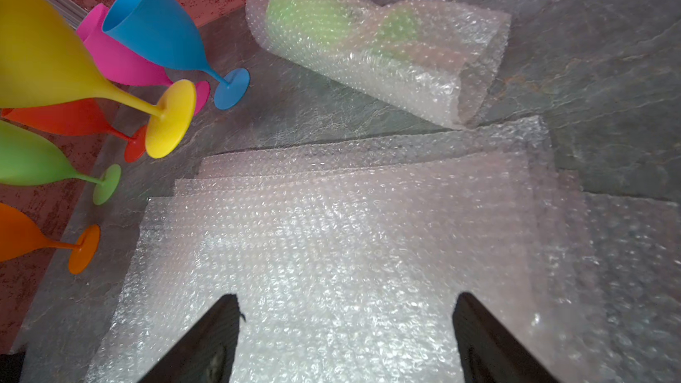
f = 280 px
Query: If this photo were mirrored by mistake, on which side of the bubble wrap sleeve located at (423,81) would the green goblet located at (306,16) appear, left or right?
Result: Right
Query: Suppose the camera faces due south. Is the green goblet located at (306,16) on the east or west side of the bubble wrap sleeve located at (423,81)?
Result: East
